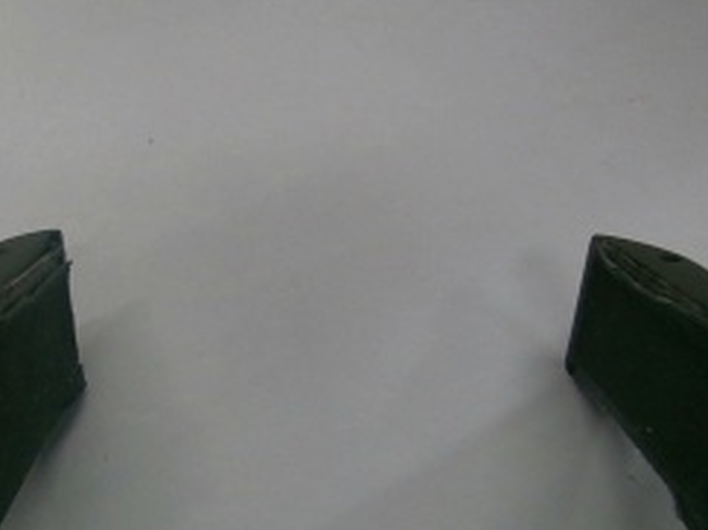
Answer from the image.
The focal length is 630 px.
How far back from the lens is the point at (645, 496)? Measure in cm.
9.8 cm.
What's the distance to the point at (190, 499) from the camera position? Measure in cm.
8.9 cm.
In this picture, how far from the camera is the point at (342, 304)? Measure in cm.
11.2 cm.
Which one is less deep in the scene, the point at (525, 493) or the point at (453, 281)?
The point at (525, 493).
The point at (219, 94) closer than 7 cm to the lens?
No.
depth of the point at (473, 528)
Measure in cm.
9.2 cm.
